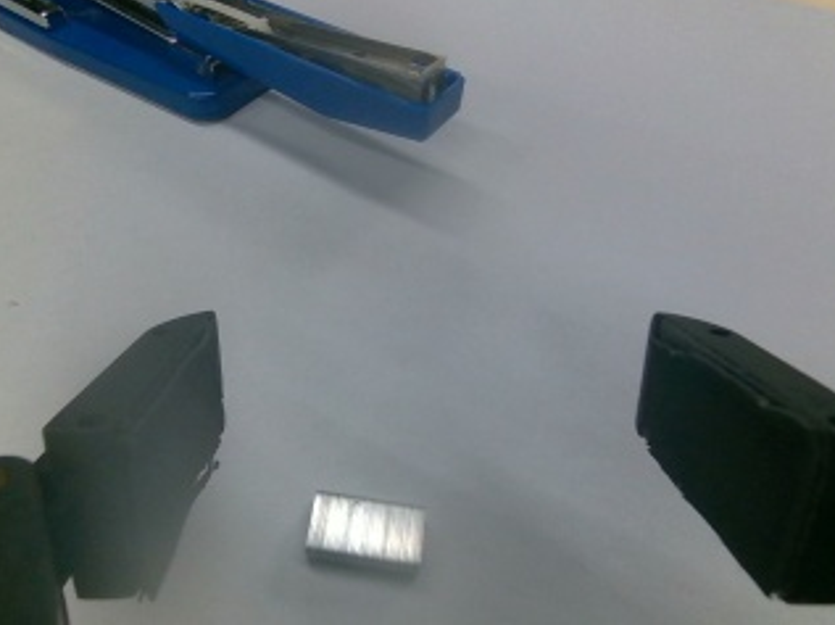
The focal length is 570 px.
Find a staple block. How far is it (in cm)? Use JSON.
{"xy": [367, 534], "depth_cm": 12.2}
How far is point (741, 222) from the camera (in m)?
0.191
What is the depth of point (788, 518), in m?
0.064
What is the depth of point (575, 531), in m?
0.130
